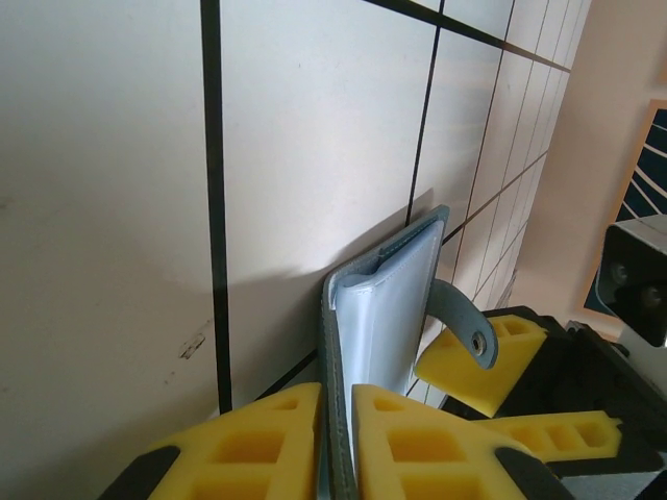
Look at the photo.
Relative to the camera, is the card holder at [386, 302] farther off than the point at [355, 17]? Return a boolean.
True

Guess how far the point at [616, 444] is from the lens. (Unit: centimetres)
Close to 14.5 cm.

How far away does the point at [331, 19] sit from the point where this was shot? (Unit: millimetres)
Close to 90 mm.

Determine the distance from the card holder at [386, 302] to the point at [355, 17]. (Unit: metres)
They're about 0.086 m apart.

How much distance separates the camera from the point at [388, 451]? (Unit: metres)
The point at [388, 451] sits about 0.063 m away.

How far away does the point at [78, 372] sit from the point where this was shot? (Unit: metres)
Its depth is about 0.063 m.

